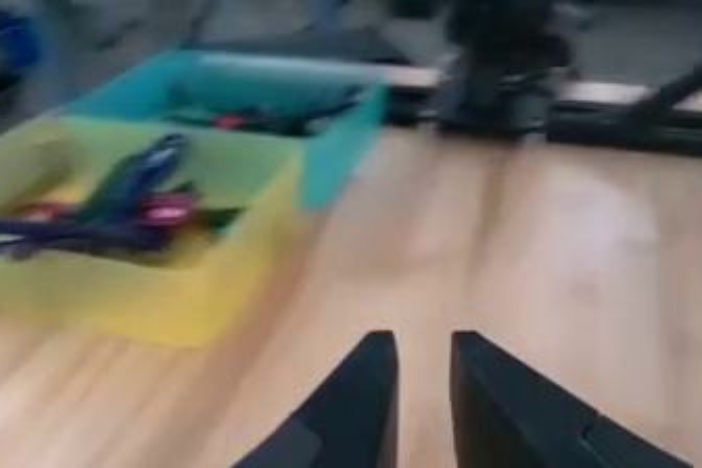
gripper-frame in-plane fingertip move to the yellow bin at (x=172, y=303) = Left 5.0 inches, down 4.5 inches.
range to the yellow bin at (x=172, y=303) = 16.1 inches.
